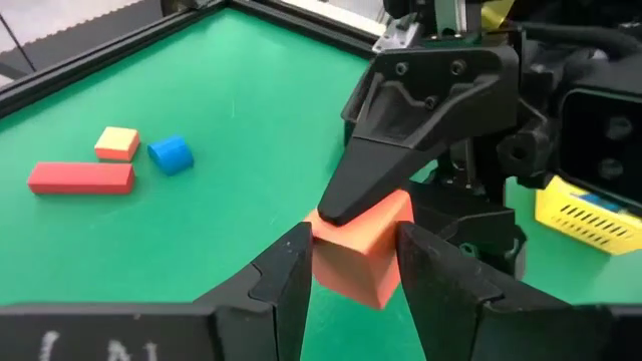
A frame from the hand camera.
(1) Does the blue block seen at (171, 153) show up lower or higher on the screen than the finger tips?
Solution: The blue block seen at (171, 153) is higher in the shot.
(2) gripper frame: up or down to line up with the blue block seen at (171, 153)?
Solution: You'd move down.
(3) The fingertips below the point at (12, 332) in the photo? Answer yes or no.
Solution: No.
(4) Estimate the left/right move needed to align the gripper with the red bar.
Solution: Should be 23.1 centimeters left.
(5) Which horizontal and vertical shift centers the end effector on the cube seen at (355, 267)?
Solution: Translate 0.0 centimeters right and 0.5 centimeters down.
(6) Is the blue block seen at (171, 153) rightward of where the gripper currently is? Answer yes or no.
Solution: No
